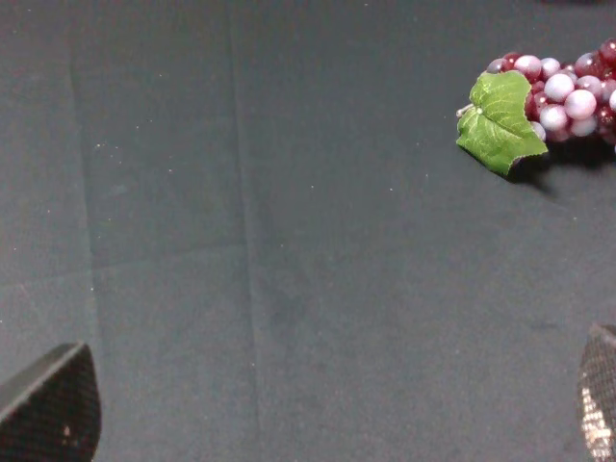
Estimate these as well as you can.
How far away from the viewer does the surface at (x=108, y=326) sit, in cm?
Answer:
I'd say 35.1 cm.
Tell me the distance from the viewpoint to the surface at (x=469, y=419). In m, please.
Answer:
The depth is 0.327 m.
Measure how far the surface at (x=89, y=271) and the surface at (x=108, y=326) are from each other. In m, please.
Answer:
0.041 m or so.
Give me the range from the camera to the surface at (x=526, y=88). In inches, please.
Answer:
Close to 14.3 in.
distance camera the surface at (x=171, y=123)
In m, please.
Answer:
That's 0.430 m.
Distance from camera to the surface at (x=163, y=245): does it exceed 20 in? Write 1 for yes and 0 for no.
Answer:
0
